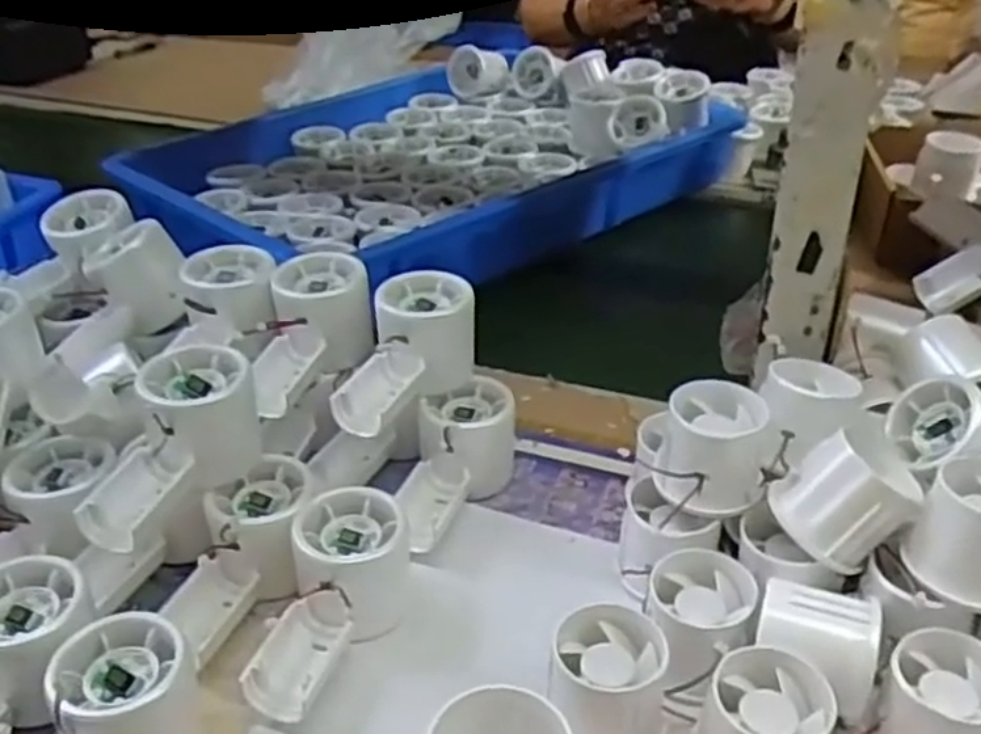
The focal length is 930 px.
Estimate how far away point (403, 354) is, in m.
0.520
